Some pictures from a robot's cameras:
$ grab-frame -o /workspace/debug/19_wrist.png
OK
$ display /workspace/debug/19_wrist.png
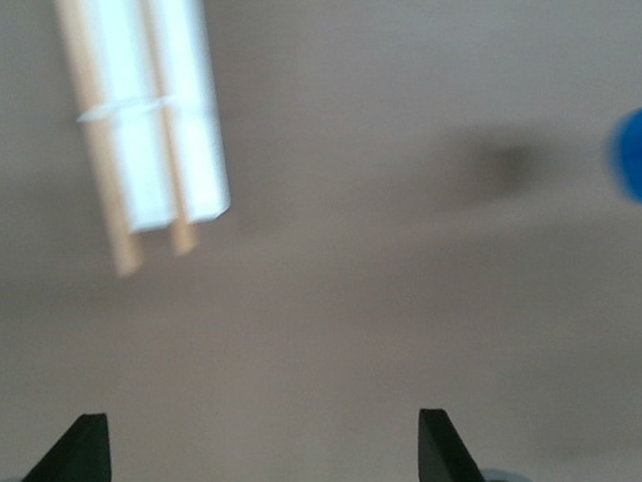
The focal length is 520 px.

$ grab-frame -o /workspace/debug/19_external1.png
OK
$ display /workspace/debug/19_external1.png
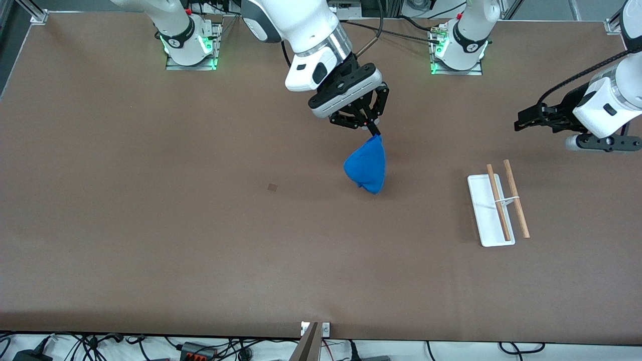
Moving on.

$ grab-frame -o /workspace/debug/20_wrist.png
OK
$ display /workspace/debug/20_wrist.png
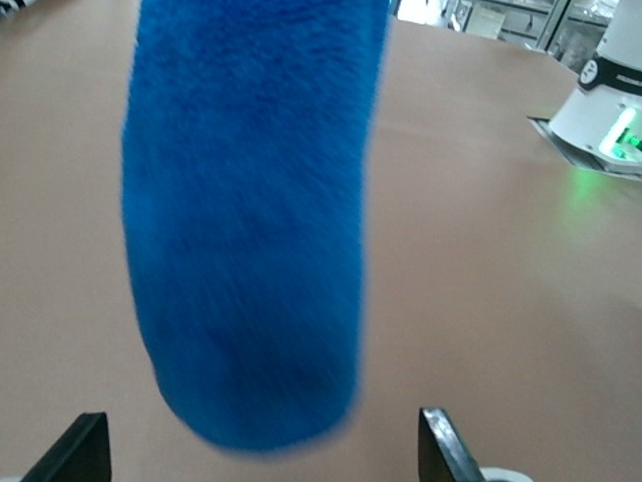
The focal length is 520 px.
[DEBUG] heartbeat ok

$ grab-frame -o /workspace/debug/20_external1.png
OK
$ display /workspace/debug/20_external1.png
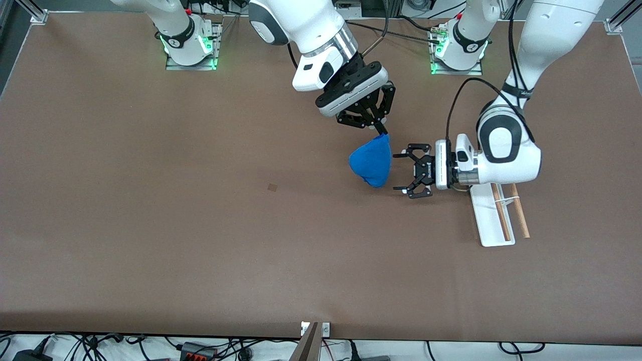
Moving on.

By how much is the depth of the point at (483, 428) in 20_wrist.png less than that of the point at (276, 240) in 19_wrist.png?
14.8cm.
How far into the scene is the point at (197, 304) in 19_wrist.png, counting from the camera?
54.0cm.
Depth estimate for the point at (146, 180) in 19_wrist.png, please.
44.3cm.
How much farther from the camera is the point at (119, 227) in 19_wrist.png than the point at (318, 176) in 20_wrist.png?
24.2cm.
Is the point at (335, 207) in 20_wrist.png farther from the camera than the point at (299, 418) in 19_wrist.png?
Nope.
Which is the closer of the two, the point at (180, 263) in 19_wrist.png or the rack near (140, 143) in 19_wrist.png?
The rack near (140, 143) in 19_wrist.png.
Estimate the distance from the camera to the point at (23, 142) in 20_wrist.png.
55.0cm.
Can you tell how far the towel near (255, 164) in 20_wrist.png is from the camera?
13.6cm.
